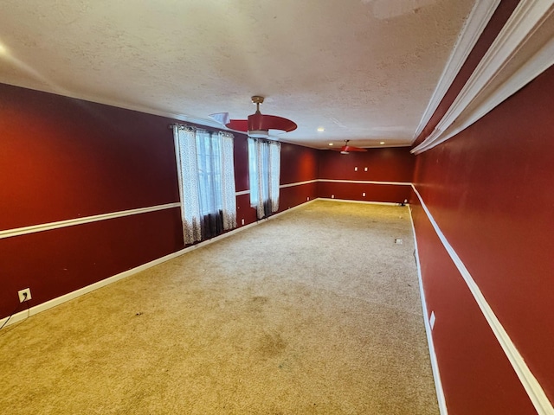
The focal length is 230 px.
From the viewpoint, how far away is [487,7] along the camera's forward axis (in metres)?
0.91

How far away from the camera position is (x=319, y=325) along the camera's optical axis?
6.92 ft

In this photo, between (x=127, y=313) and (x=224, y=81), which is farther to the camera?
(x=127, y=313)

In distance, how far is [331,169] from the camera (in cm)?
887

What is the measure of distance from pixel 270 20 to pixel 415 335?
2480 millimetres

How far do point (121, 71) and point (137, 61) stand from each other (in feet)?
0.92

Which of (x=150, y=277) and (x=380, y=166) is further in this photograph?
(x=380, y=166)

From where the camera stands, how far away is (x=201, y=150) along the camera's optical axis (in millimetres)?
3734

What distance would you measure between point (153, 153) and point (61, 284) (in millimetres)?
1778

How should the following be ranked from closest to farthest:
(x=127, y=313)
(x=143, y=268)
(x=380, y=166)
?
(x=127, y=313), (x=143, y=268), (x=380, y=166)

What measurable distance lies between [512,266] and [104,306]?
3.05m

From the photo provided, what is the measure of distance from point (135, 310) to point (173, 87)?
2.15 meters

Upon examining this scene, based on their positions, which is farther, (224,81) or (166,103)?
(166,103)

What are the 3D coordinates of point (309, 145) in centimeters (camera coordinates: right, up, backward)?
(105, 200, -754)

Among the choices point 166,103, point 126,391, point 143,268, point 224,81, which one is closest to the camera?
point 126,391

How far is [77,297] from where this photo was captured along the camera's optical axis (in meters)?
2.49

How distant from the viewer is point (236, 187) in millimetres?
4703

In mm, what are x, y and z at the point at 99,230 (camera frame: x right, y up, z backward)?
(-2033, -262, -2668)

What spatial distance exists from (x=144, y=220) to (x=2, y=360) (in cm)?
174

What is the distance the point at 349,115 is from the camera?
10.1 ft

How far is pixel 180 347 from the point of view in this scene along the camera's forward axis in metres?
1.83

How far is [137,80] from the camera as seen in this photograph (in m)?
1.93

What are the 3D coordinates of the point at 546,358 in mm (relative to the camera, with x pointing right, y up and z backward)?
(592, -331, -512)
